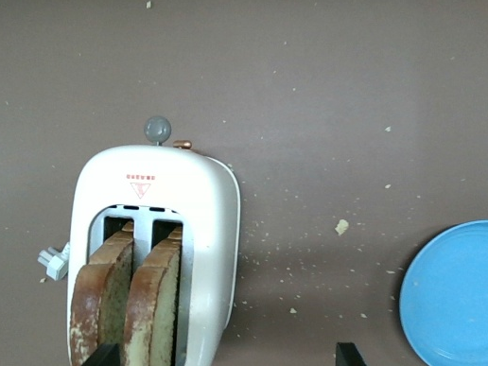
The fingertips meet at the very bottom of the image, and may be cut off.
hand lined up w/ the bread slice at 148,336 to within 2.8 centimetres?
no
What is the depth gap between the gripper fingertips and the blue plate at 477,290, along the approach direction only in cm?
about 28.2 centimetres
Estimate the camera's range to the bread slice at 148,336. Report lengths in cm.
about 23.9 centimetres
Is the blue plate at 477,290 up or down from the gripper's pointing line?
down
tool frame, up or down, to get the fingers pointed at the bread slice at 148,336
down
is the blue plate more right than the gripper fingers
yes
